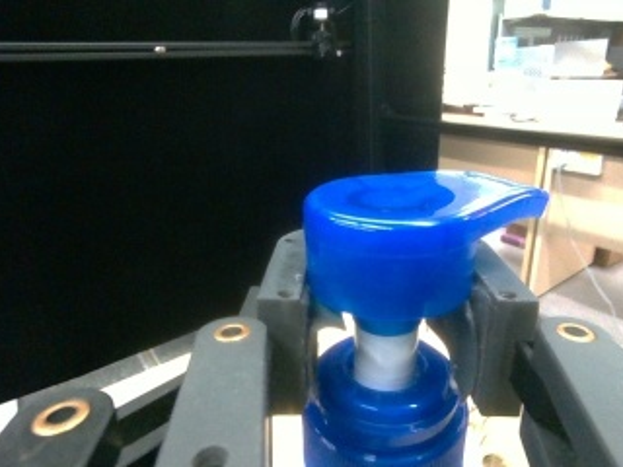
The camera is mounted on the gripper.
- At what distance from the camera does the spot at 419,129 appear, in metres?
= 1.428
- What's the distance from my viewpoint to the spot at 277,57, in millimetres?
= 1341
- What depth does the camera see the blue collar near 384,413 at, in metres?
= 0.083
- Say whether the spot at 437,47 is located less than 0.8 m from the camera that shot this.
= no
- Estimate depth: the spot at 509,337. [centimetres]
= 7.7
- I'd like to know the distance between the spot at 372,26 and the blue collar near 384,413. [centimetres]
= 152.8
